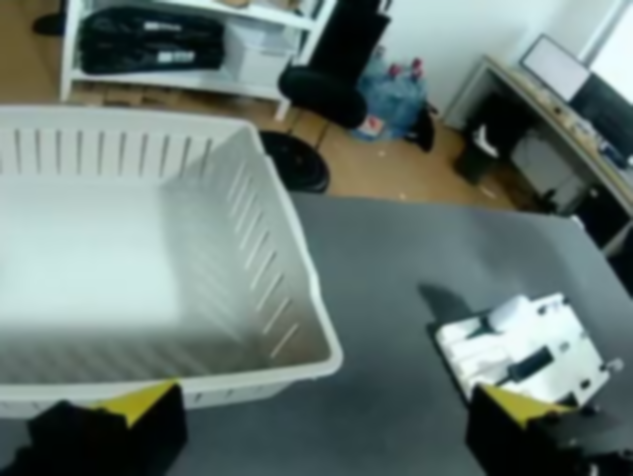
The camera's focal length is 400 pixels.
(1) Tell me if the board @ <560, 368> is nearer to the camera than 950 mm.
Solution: Yes
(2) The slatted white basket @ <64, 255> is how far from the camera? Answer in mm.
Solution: 261 mm
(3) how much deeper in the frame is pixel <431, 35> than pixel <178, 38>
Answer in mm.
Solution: 740 mm
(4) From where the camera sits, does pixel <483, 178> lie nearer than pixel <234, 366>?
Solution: No
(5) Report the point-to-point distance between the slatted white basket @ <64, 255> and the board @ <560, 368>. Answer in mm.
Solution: 537 mm
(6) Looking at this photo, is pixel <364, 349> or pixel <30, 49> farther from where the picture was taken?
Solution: Pixel <30, 49>
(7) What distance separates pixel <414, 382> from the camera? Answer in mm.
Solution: 318 mm
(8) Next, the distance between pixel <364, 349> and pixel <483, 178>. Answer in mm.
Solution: 2599 mm
